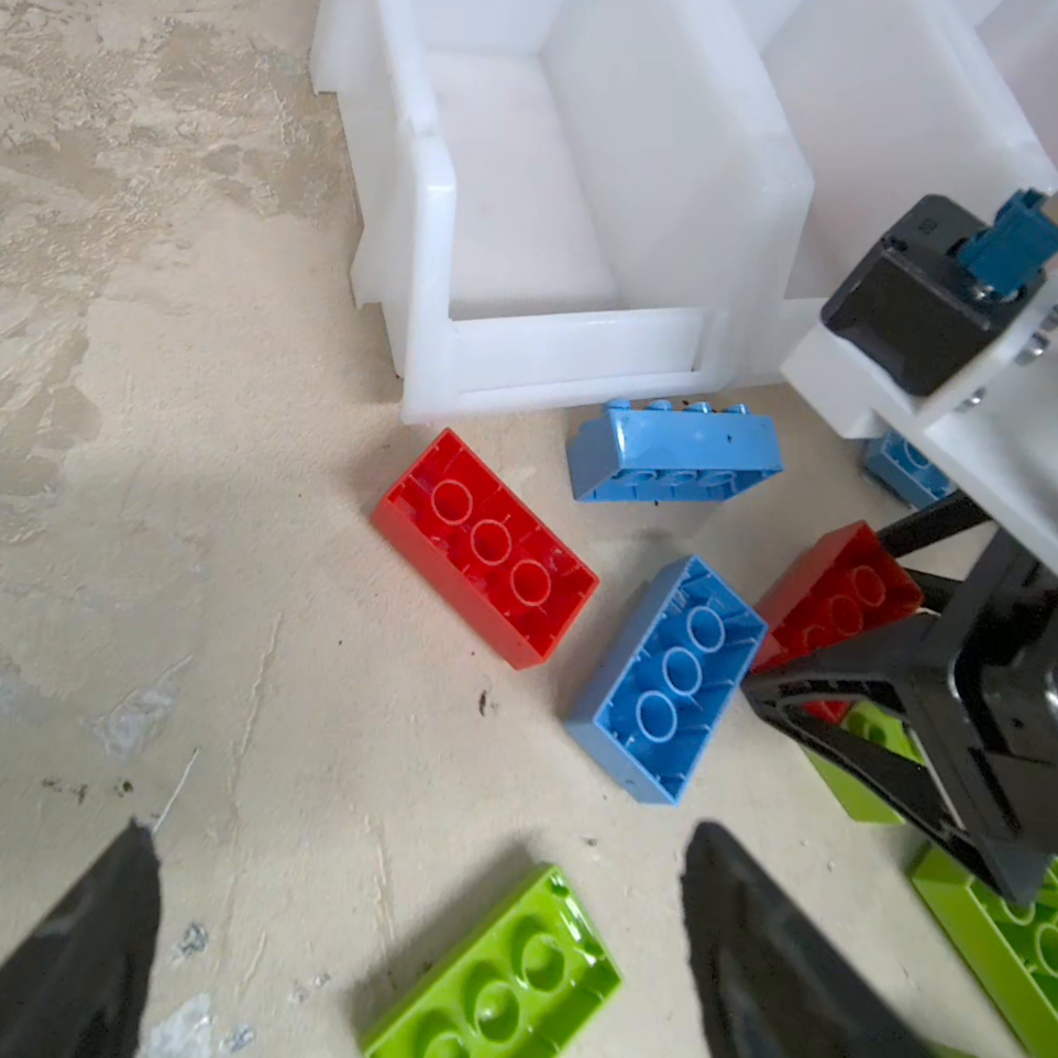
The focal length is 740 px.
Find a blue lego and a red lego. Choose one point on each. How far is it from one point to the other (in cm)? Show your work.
Blue lego: at (678, 659), depth ≈ 22.7 cm
Red lego: at (509, 576), depth ≈ 21.7 cm
Difference across the image ≈ 5.9 cm
Depth difference = 22.7 − 21.7 = 1.0 cm
Straight-line distance = √(difference across the image² + depth difference²) = √(5.9² + 1.0²) = 6.0 cm
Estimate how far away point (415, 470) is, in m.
0.219
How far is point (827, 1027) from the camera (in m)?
0.066
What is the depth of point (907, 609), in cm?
24.3
